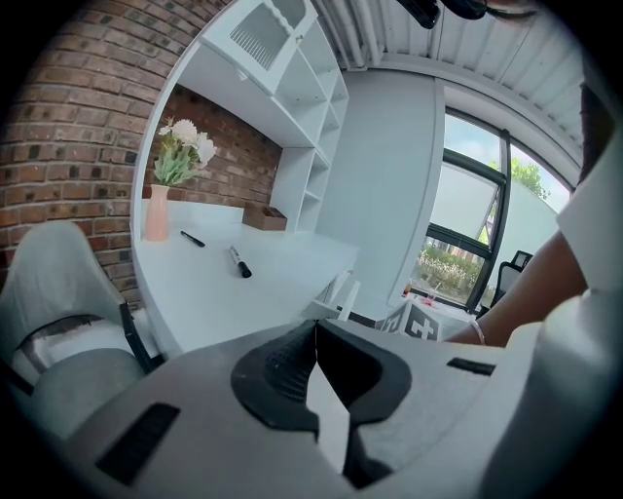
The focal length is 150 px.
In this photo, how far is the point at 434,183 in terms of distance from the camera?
0.99 m

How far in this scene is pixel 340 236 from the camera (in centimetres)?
130.5

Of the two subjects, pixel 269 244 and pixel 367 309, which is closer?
pixel 269 244

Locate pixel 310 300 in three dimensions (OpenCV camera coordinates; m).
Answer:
(-0.005, 0.089, 0.240)

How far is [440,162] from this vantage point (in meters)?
0.94

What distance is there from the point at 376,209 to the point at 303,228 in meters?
0.64

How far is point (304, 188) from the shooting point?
79.9 centimetres

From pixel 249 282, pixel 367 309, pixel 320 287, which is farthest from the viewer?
pixel 367 309

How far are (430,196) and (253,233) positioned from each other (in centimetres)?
136.9

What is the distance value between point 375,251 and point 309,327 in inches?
49.44

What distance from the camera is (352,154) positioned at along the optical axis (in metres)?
1.17

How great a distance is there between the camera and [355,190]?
1.21 meters

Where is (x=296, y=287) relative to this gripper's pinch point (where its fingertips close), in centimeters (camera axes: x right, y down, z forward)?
(-3.9, 2.1, 15.7)

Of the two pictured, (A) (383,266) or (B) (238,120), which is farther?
(A) (383,266)

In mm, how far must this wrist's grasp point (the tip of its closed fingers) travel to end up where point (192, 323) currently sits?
140

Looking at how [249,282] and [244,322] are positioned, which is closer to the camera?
[244,322]

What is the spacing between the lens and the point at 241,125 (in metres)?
0.59

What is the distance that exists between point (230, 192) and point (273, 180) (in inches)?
13.95

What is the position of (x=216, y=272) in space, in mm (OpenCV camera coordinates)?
(-172, 43, 234)

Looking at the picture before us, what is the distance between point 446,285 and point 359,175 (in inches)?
60.05

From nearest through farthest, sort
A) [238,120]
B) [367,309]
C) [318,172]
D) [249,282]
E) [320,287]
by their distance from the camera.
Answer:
[249,282] → [320,287] → [238,120] → [318,172] → [367,309]

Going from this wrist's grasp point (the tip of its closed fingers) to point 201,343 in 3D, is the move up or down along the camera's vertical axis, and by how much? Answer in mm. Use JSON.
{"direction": "down", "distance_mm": 37}

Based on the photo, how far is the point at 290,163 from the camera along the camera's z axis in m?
0.81

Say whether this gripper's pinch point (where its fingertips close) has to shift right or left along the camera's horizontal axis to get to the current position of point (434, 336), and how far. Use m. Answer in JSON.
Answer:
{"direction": "right", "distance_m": 0.148}

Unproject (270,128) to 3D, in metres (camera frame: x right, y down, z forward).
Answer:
(-0.213, -0.598, 0.599)

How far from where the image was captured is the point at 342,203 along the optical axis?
1.26 m

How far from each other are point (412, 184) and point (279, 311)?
1.39m
